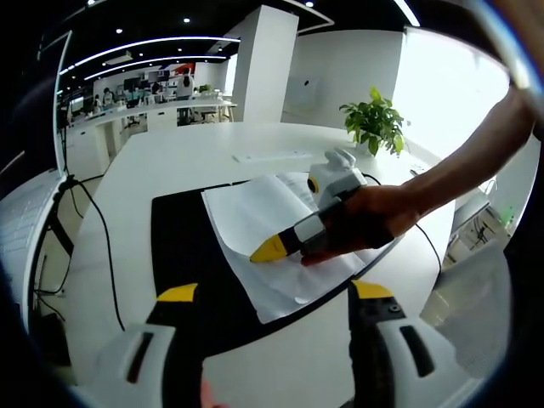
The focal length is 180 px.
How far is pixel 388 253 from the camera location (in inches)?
11.51

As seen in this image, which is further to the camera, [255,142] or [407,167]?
[407,167]

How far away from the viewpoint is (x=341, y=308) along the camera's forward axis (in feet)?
0.656

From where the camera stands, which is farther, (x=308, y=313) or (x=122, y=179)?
(x=122, y=179)

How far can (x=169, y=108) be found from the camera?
5.585 ft

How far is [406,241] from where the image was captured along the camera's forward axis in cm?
32.7

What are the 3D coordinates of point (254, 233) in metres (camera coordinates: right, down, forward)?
(-0.033, 0.048, 0.293)

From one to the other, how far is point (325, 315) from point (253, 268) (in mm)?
119

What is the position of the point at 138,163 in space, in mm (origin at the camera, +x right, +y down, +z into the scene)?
(-444, -133, 448)

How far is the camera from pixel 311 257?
23.7cm

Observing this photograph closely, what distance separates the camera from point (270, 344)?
6.12 inches

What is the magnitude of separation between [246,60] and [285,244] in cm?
306.0

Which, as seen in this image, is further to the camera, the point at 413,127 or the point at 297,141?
the point at 413,127

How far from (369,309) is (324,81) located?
3430 mm

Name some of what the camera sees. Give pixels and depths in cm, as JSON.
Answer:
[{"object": "page", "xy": [256, 208], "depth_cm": 34.6}, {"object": "potted plant", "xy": [374, 123], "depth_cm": 73.3}]

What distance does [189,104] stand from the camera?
1.969 m

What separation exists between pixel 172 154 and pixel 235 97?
8.972 ft

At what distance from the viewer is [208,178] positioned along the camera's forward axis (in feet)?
1.380
